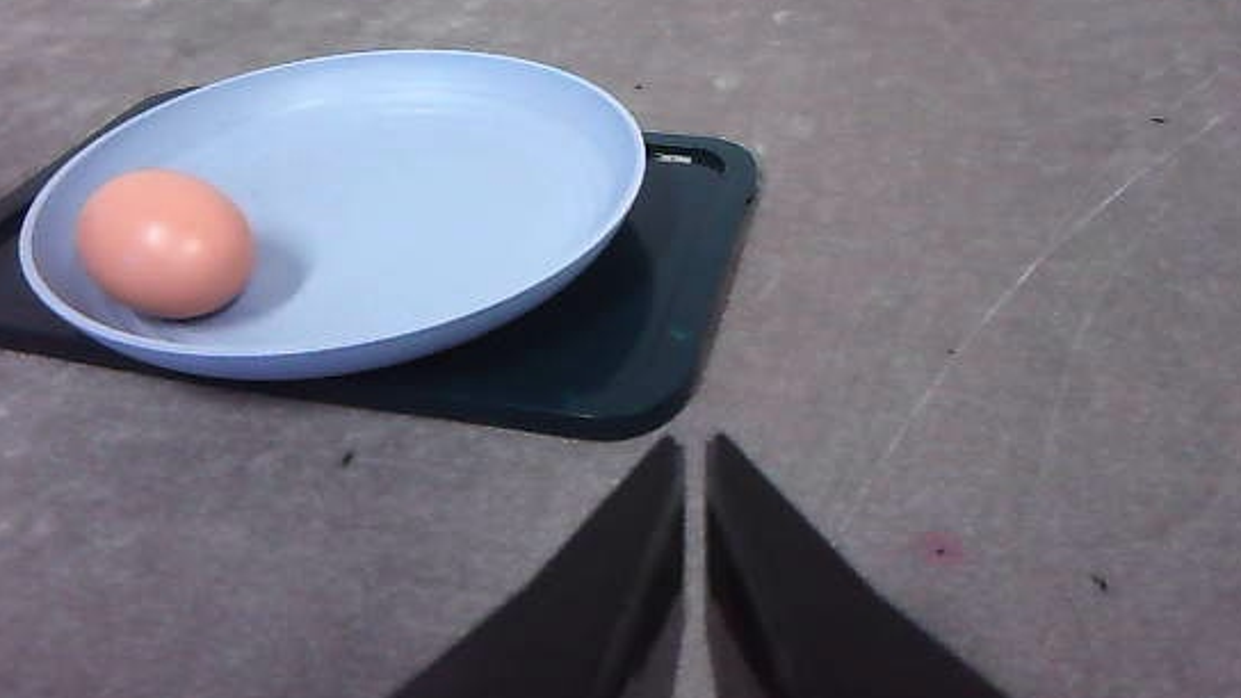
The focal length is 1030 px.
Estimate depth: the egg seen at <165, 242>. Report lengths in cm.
approx. 29.8 centimeters
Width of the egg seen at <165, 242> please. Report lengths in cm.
approx. 5.2 centimeters
